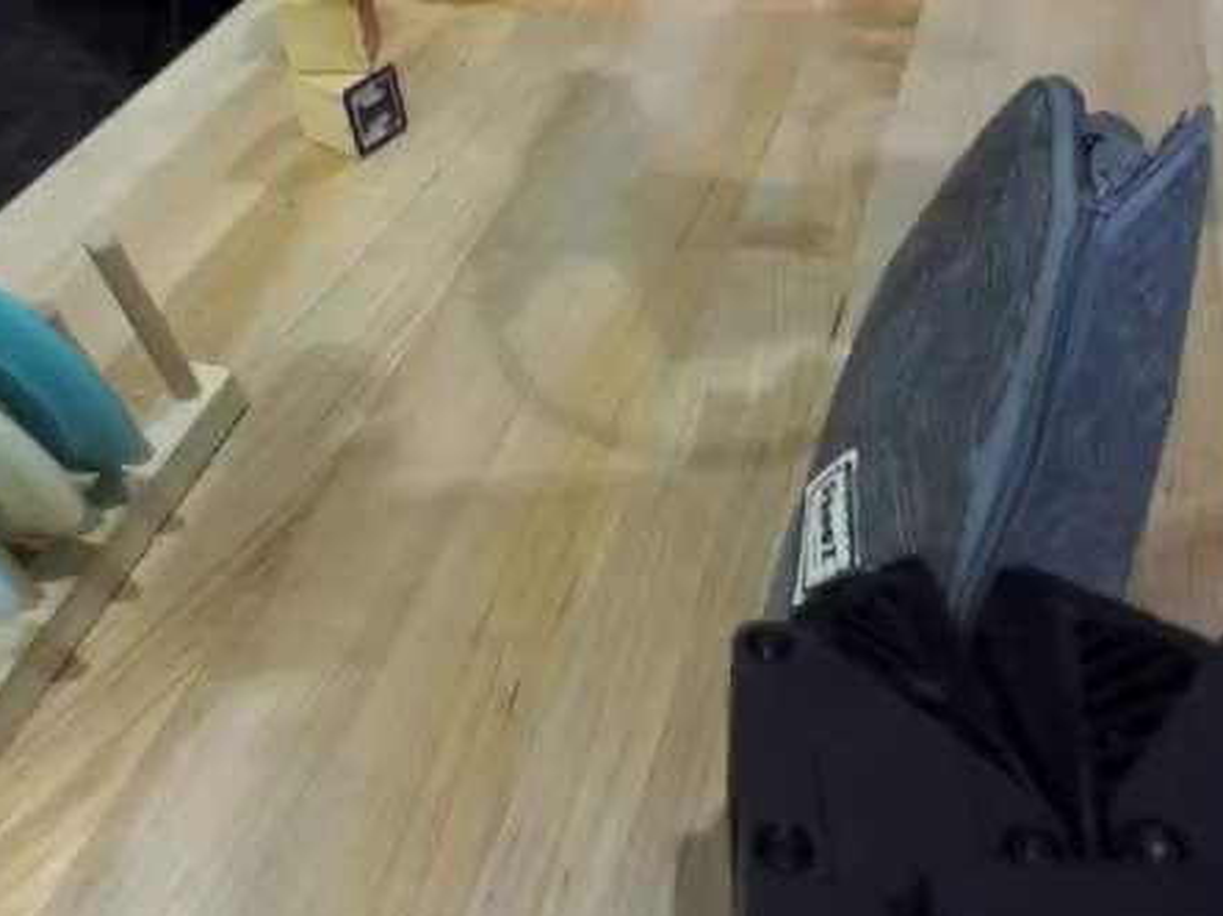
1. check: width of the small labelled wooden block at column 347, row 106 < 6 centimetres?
Yes
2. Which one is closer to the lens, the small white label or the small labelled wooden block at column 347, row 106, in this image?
The small white label
